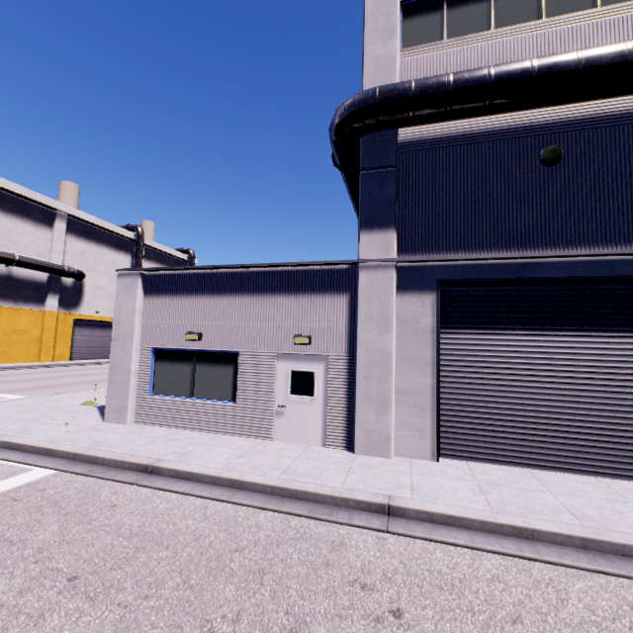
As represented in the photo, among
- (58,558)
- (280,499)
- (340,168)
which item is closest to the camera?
(58,558)

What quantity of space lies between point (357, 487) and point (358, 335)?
3.49 meters

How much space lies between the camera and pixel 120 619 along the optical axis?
337 centimetres

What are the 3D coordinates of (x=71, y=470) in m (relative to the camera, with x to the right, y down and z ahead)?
(-5.34, 3.35, 6.90)

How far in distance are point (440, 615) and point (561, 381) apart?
600 centimetres

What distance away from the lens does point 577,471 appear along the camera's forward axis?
7.10 m

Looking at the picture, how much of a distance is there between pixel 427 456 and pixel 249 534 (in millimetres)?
4642

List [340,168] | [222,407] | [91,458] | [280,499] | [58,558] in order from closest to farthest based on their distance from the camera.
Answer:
[58,558] → [280,499] → [91,458] → [222,407] → [340,168]

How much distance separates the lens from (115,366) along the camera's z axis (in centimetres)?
1016

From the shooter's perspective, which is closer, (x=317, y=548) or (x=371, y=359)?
(x=317, y=548)

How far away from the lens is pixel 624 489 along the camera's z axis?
21.1 feet

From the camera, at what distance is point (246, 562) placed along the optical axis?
4.31 m

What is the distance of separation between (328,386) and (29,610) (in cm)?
625

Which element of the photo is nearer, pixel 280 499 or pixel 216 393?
pixel 280 499

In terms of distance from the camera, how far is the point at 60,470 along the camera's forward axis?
22.9 ft

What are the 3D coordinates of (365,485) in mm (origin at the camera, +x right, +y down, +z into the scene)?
(960, 3305, 6203)

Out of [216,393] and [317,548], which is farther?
[216,393]

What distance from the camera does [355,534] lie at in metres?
5.02

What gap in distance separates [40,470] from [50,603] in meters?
4.66

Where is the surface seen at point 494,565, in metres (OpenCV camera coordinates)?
(2.48, 3.48, 4.42)

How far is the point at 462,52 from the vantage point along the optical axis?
833cm

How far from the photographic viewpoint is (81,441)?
26.8 ft

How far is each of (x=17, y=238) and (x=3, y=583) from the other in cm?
3541
